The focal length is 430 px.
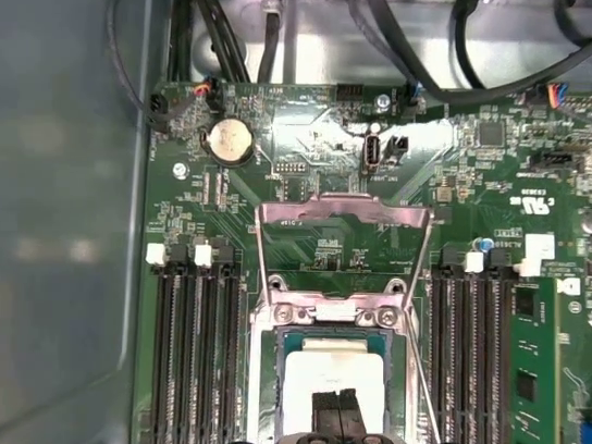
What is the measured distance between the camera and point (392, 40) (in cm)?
16.1

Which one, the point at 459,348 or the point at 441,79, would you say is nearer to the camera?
the point at 459,348

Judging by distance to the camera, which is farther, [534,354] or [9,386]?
[534,354]

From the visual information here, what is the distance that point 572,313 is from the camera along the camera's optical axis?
0.625ft

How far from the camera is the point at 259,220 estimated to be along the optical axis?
196 millimetres

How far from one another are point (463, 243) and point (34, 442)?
0.18 metres

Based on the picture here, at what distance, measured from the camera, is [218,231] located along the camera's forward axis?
0.20 meters

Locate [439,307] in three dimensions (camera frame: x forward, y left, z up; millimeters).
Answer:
(191, -64, -38)

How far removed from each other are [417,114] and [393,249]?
0.215 ft

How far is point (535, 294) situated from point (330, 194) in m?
0.10

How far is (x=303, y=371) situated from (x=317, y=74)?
147mm

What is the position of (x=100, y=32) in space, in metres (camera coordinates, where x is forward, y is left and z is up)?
(0.167, 0.074, 0.072)

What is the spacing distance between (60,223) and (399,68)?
0.440 ft

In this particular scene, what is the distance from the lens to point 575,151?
0.20 meters

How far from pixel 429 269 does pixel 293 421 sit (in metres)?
0.09

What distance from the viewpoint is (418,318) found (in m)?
0.19

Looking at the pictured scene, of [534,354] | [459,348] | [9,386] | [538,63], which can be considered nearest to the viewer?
[9,386]

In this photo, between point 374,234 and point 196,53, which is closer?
point 374,234

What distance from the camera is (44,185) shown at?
135 millimetres

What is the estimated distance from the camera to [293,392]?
0.18 meters

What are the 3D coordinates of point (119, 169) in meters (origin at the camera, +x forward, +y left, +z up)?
(0.186, 0.075, 0.022)

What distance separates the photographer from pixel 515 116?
0.20 meters

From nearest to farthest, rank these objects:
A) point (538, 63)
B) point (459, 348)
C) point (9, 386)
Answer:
point (9, 386) → point (459, 348) → point (538, 63)
